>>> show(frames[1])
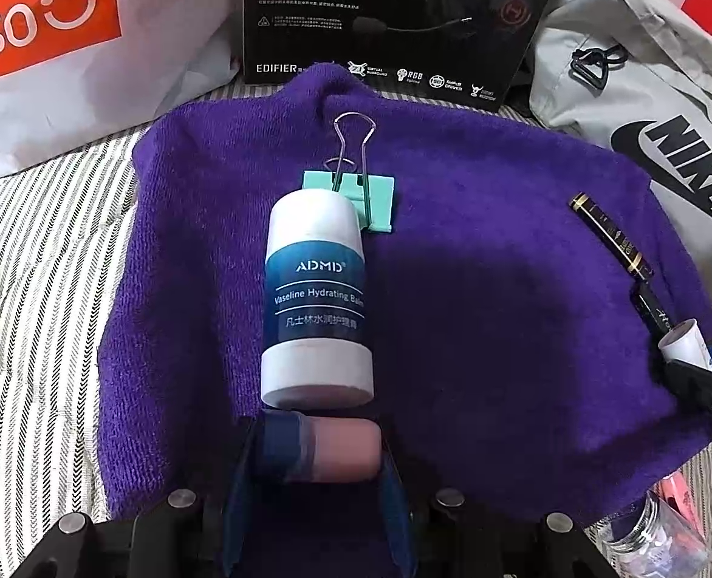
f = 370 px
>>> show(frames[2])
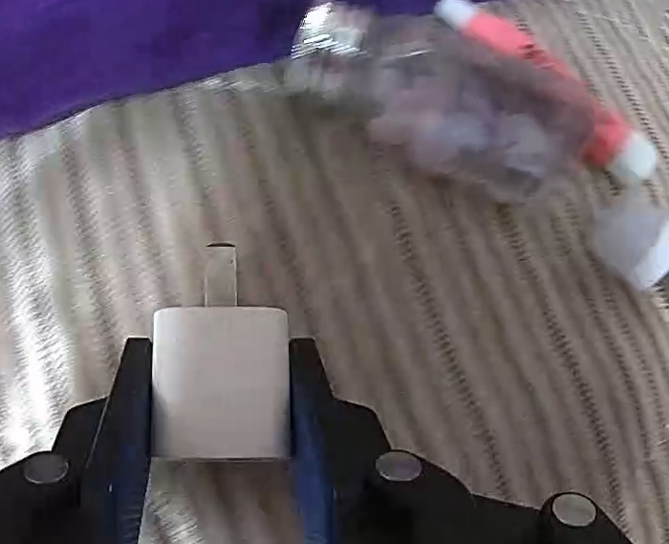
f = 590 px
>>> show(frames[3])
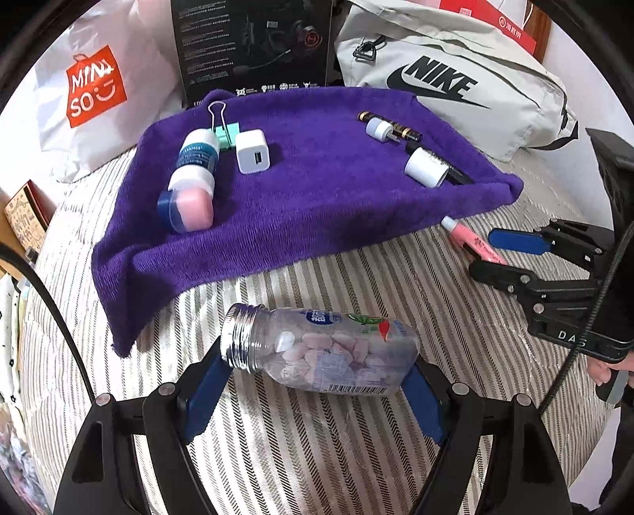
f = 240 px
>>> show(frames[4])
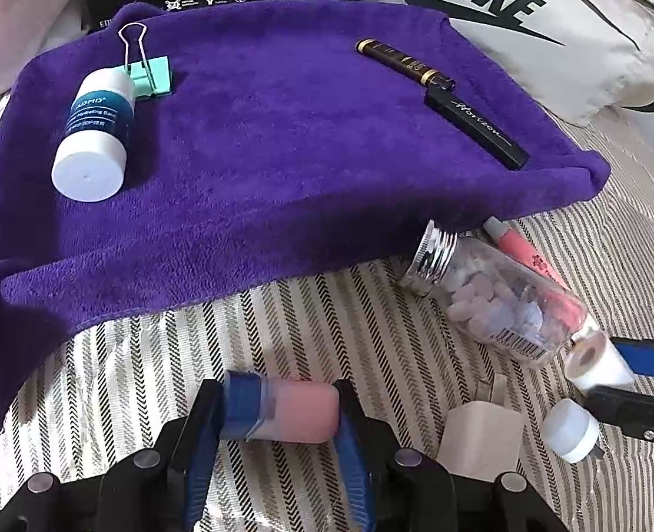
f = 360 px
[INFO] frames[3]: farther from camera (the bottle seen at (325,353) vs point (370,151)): point (370,151)
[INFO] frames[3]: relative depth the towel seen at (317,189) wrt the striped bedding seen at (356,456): 83 millimeters
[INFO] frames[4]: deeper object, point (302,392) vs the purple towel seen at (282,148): the purple towel seen at (282,148)
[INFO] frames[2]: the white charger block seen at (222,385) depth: 103 millimeters
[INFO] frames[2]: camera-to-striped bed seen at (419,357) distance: 147 millimeters
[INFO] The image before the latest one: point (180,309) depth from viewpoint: 139 millimeters
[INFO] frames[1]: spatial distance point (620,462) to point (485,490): 85 millimeters
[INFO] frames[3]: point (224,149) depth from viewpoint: 210 millimeters
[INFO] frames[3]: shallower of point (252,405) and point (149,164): point (252,405)
